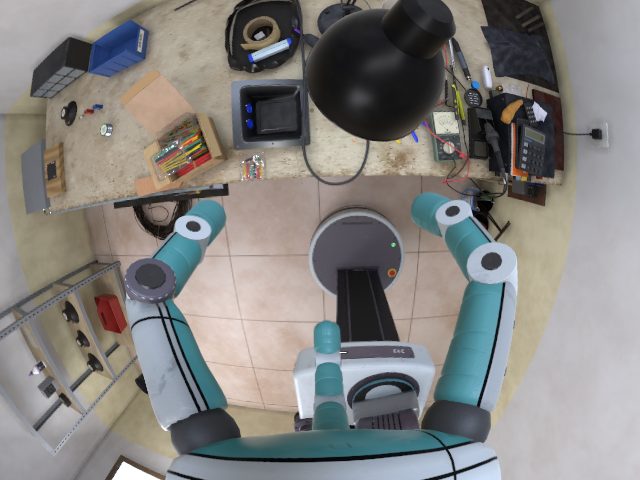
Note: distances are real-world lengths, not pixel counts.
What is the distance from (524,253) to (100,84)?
211.7 cm

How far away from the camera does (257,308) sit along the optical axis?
1744 millimetres

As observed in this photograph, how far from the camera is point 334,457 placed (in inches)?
0.97

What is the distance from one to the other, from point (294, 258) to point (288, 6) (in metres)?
1.350

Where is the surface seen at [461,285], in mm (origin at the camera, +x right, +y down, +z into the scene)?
(983, 316, 1588)

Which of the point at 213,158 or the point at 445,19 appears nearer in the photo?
the point at 445,19

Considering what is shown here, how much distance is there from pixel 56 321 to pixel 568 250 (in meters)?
3.235

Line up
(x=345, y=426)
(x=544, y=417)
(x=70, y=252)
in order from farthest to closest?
(x=70, y=252), (x=544, y=417), (x=345, y=426)

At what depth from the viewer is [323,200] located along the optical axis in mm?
1501

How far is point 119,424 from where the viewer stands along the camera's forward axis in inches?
61.22

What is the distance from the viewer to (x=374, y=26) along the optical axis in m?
0.182

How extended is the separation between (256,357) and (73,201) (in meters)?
1.691

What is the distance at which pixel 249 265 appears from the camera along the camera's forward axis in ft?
5.426

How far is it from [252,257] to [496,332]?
1.663m

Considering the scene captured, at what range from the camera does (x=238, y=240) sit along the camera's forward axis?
1.610m

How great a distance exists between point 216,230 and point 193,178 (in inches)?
32.43

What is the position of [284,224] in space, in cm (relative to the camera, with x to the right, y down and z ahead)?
(-21.6, -9.4, 155.9)

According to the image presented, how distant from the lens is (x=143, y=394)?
2035 millimetres

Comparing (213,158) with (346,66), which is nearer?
(346,66)

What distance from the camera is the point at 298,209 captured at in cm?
152.7

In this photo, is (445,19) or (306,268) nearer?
(445,19)

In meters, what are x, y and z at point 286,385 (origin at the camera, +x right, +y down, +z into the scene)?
(-0.287, 1.245, 1.954)

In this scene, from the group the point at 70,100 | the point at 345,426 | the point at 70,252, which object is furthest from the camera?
the point at 70,252
